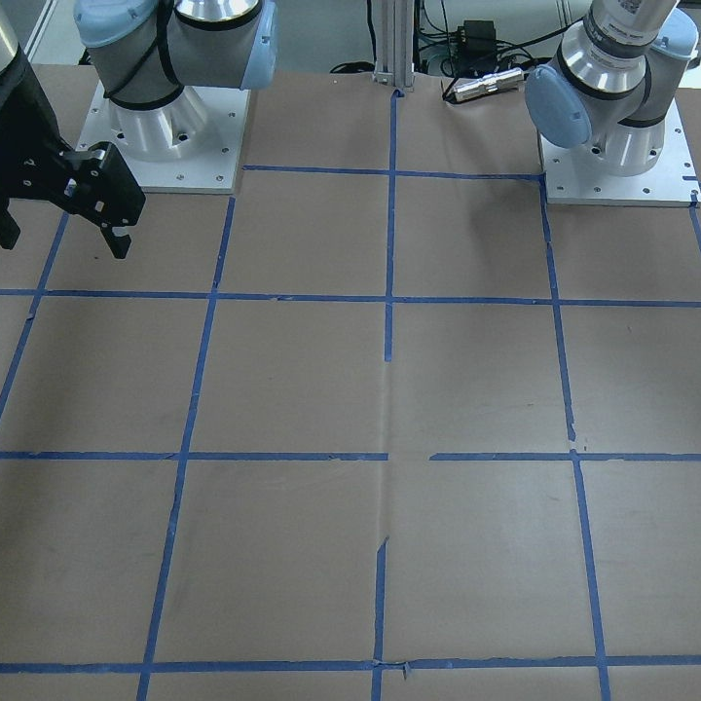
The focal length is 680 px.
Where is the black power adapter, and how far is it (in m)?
(479, 33), 2.284 m
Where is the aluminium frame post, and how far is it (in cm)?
(394, 66), 116.0 cm
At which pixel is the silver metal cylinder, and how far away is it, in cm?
(500, 80), 118.3 cm
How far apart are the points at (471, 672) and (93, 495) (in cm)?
48.7
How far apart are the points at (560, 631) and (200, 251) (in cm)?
71.2
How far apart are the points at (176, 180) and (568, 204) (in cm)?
61.2
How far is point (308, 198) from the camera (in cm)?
105.2
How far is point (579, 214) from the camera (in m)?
1.071
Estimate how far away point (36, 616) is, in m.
0.743
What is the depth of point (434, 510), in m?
0.825
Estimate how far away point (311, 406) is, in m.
0.880
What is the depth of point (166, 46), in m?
0.908
